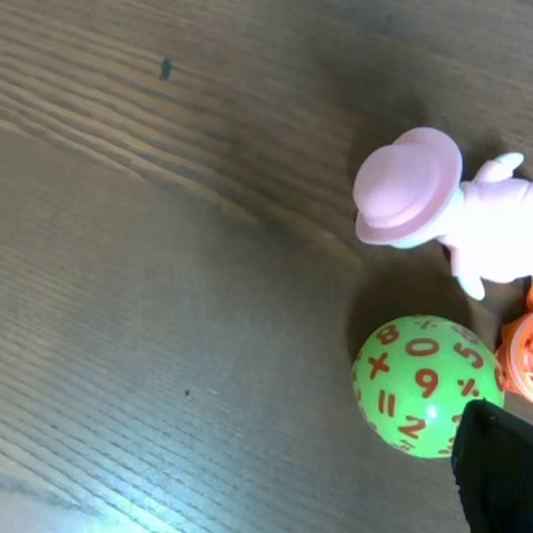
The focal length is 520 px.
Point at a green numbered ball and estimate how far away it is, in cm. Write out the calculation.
Location: (424, 364)
Opposite edges: (373, 429), (474, 334)
Size in pixels = sqrt((474 - 373)**2 + (429 - 334)**2) = 139 px
True size ~ 6.3 cm
Distance from the camera = focal length * true size / size in pixels = 520 * 6.3 / 139 = 23.6 cm
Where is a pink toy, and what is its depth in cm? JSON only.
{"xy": [499, 221], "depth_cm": 25.7}
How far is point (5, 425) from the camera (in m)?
0.29
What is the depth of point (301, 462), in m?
0.28
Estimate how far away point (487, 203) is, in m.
0.26
